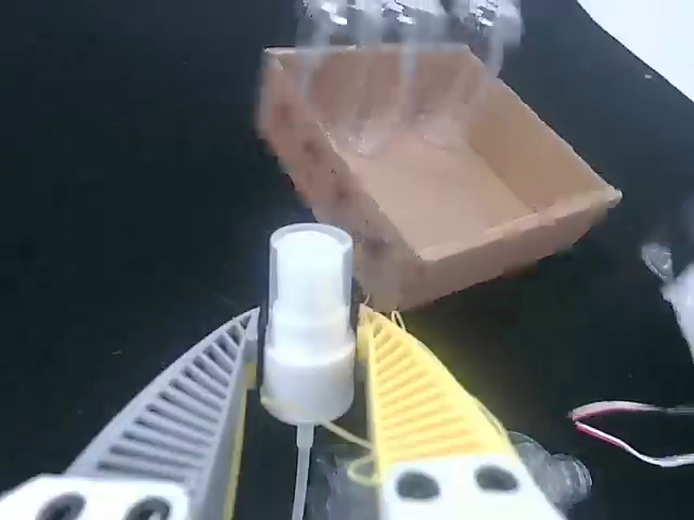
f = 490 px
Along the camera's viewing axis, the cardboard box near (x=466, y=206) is 33.4 cm out.
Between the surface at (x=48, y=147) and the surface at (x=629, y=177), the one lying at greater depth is the surface at (x=629, y=177).
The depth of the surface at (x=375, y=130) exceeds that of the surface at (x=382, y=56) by 4.7 cm.
